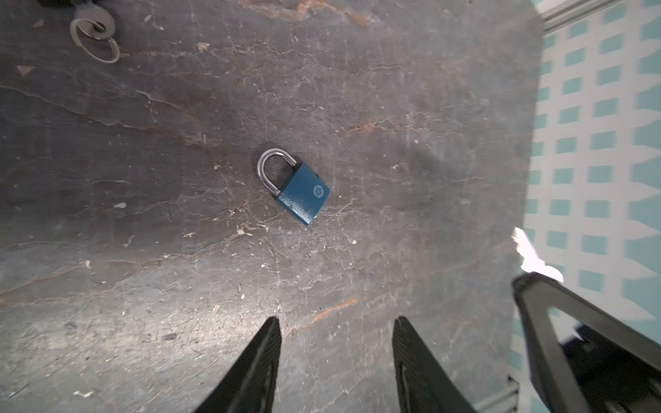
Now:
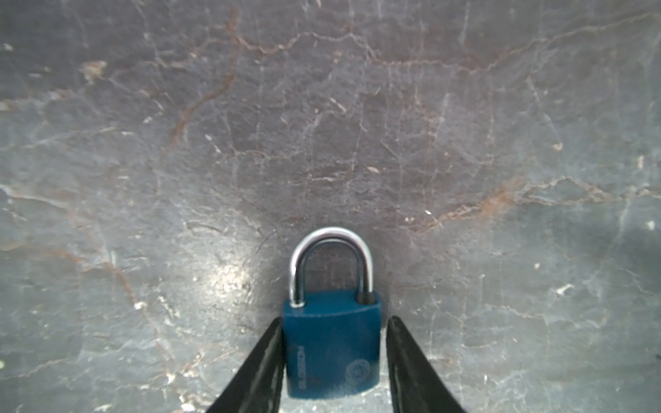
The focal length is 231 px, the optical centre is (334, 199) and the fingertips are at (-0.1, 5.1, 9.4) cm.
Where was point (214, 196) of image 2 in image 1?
[257, 111]
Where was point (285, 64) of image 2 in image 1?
[285, 60]
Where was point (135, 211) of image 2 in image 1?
[218, 115]
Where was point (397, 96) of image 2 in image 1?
[327, 79]
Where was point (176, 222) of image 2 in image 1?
[238, 122]
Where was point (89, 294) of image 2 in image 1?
[188, 159]
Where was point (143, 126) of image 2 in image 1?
[225, 75]
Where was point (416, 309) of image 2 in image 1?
[344, 174]
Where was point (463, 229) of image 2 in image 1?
[357, 137]
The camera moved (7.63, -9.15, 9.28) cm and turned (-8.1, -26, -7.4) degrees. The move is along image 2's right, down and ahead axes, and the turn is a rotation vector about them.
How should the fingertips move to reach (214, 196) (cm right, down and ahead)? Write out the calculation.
In image 1: (257, 111)
Lens distortion: small
Corrected for the turn = (257, 111) rotated by (8.1, 26, 7.4) degrees = (378, 72)
Disparity in x = 378 − 214 = 164 px
Pixels from centre = 378 − 334 = 44 px
Depth = (focal length × move right − pixels from centre × move ahead) / disparity = (231 × 7.63 − 44 × 9.28) / 164 = (1762.53 − 408.32) / 164 = 1354.21 / 164 = 8.3 cm
Right of the camera = (x − centre x) × depth / focal length = (214 − 334) × 8.3 / 231 = -4.3 cm
Down from the camera = (y − centre y) × depth / focal length = (196 − 199) × 8.3 / 231 = -0.1 cm
From the fingertips = (right, down, depth) − fingertips = (-4.3, -0.1, 8.3) − (-0.1, 5.1, 9.4) = (-4.2, -5.2, -1.1) cm
Between the fingers? no
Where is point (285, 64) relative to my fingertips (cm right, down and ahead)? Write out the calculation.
In image 1: (285, 60)
Lens distortion: small
Corrected for the turn = (285, 60) rotated by (8.1, 26, 7.4) degrees = (416, 7)
Disparity in x = 416 − 285 = 131 px
Pixels from centre = 416 − 334 = 82 px
Depth = (focal length × move right − pixels from centre × move ahead) / disparity = (231 × 7.63 − 82 × 9.28) / 131 = (1762.53 − 760.96) / 131 = 1001.57 / 131 = 7.6 cm
Right of the camera ≈ -1.6 cm
Down from the camera ≈ -4.2 cm
From the fingertips = (right, down, depth) − fingertips = (-1.6, -4.2, 7.6) − (-0.1, 5.1, 9.4) = (-1.5, -9.3, -1.8) cm
Between the fingers? no
